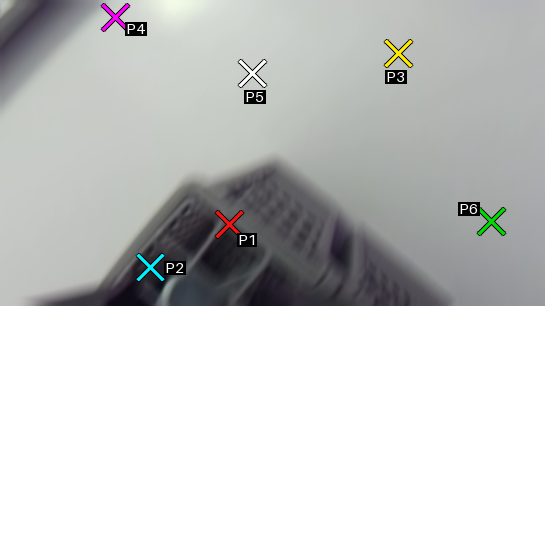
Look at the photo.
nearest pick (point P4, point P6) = point P6
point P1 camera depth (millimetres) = 126
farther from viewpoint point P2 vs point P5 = point P5
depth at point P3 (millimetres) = 221
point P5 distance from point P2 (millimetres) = 139
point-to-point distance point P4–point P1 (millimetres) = 192
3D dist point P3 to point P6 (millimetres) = 109
